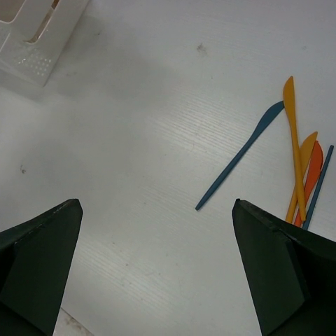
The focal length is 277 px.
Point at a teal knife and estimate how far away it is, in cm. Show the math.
Position in the image: (238, 157)
Edge pixels: (196, 205), (282, 101)
Apparent span = √((282 − 196)² + (205 − 101)²) = 135 px
Physical span ≈ 17.8 cm
Distance = focal length × physical span / apparent span = 277 × 17.8 / 135 = 36.5 cm
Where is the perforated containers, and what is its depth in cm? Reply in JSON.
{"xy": [17, 31], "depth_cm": 37.8}
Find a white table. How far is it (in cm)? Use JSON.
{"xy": [143, 105], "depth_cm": 42.5}
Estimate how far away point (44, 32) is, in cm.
41.1
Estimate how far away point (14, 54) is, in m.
0.42
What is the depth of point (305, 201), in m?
0.32
